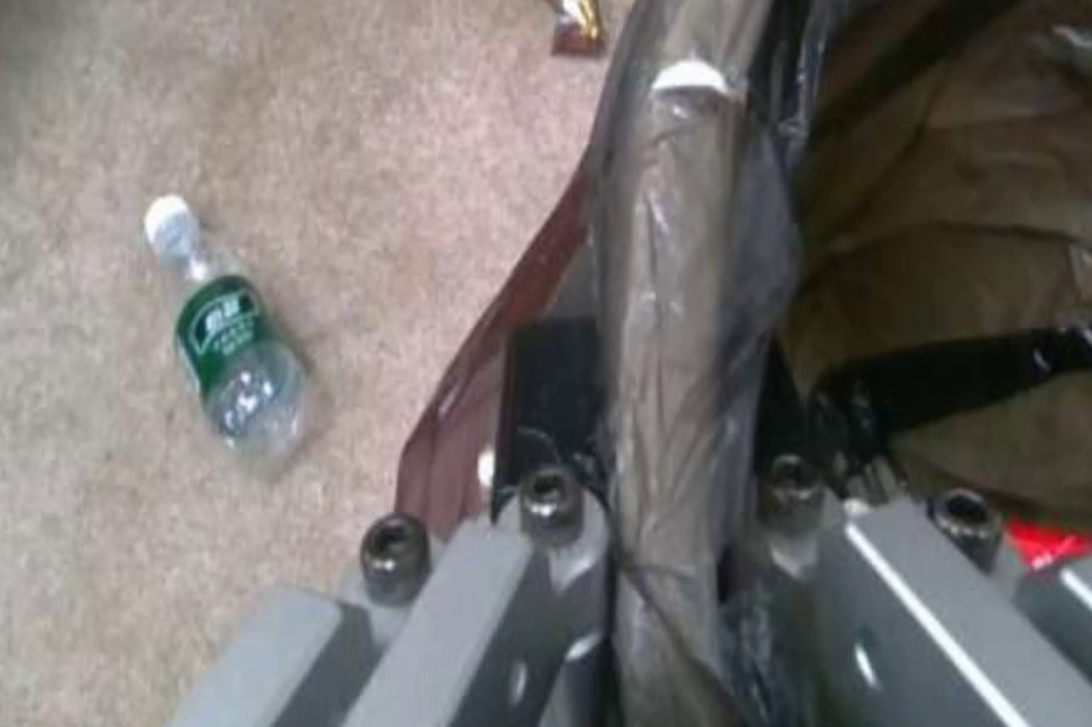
Operator: So how long's the small plastic bottle? No need to be exact. Write numbers in words.
Robot: One hundred ninety-eight millimetres.
Operator: Depth to the small plastic bottle, please. No need to be exact. Write numbers in words.
Robot: Five hundred twenty-four millimetres.
